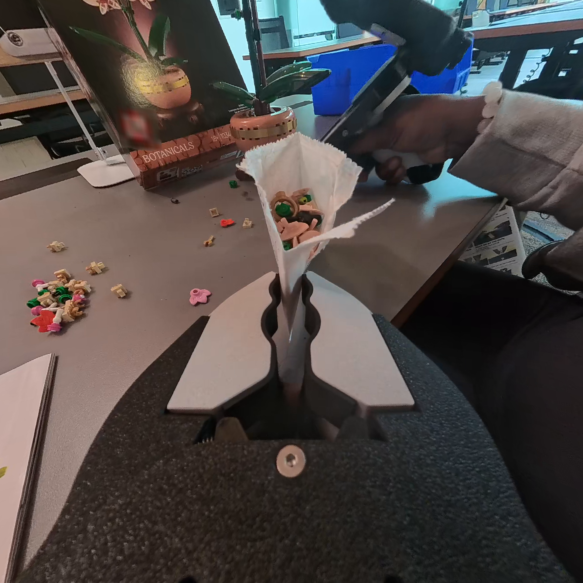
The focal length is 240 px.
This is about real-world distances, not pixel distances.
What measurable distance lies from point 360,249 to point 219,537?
19.6 cm

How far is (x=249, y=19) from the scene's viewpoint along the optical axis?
0.768 feet

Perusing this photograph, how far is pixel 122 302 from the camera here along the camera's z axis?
0.190 meters

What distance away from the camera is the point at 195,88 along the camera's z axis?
12.63 inches

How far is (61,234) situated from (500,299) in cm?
50.5

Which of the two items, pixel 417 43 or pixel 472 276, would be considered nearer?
pixel 417 43

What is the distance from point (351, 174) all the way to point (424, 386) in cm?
9.7

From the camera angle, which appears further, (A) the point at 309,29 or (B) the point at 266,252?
(A) the point at 309,29

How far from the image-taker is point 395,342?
82 mm

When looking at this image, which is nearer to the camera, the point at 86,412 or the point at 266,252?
the point at 86,412

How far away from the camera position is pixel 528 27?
1054mm

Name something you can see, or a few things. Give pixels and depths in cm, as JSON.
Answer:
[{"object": "grey table", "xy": [157, 226], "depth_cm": 27.0}, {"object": "white paper bag", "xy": [300, 170], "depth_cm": 16.0}, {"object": "dark product box", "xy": [151, 79], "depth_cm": 29.6}, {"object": "blue bin", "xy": [347, 79], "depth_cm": 49.5}, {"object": "booklet", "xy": [22, 441], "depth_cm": 12.1}, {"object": "pink flower", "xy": [199, 296], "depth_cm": 18.2}]

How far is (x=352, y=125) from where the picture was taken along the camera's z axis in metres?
0.223

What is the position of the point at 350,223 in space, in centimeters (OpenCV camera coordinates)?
(2.4, -2.7, 10.0)

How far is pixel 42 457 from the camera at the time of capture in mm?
118

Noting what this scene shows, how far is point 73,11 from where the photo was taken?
256 millimetres

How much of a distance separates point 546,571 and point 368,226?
0.220m

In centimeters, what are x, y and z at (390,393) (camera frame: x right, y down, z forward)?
(2.7, 2.8, 6.6)
